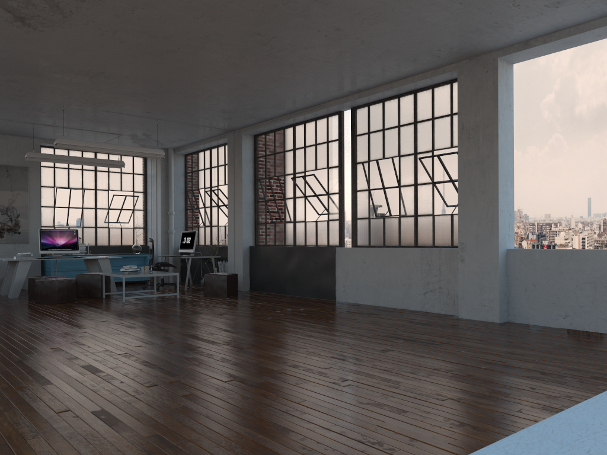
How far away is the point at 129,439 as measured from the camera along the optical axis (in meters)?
2.62

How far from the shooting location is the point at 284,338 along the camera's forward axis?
5345 millimetres

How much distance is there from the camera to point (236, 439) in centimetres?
262

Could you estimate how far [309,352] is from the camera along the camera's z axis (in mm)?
4656

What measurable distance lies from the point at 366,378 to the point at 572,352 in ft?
6.90

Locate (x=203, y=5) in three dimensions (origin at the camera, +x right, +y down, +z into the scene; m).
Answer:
(-0.96, -2.27, 5.04)

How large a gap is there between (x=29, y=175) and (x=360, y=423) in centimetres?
1078

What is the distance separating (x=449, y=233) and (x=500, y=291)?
1.20 meters

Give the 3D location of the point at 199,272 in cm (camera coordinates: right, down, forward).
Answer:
(-243, 72, 1226)

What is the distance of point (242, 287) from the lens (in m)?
10.6

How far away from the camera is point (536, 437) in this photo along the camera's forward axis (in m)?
0.26

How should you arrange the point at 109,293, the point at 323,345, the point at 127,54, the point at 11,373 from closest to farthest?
the point at 11,373 < the point at 323,345 < the point at 127,54 < the point at 109,293

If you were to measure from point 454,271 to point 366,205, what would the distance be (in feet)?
6.51

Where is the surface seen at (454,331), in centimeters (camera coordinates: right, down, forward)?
(164, 97, 570)

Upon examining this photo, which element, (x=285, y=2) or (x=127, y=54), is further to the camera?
(x=127, y=54)

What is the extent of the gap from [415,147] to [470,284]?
2215 mm

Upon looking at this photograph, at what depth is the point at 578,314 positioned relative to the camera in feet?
18.9

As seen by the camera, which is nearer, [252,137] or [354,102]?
[354,102]

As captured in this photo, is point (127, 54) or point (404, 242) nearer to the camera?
point (127, 54)

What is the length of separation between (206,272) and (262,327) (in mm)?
6191

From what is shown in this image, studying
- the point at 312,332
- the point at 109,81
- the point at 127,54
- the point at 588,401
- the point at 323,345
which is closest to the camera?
the point at 588,401

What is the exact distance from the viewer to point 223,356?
451 centimetres

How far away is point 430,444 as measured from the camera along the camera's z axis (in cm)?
254
